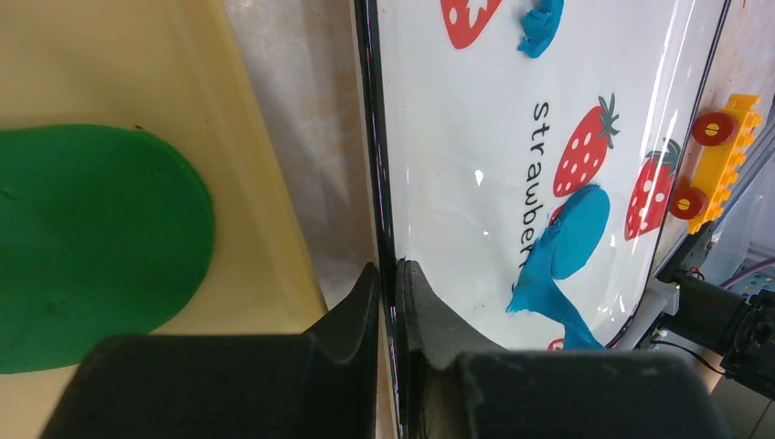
Input: With image x growing to the right, if the target is the green disc and the gripper is at the blue dough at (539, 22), is the error (target x minus gripper x) negative or positive? Format: JSON
Output: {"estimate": "negative"}
Input: If a bug swapped left and right in a detector, which object would it wrongly call the left one, the green disc or the blue dough? Format: JSON
Output: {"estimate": "the blue dough"}
Input: To bring the camera into contact with one of the green disc or the blue dough, which needs less travel? Format: JSON
Output: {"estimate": "the green disc"}
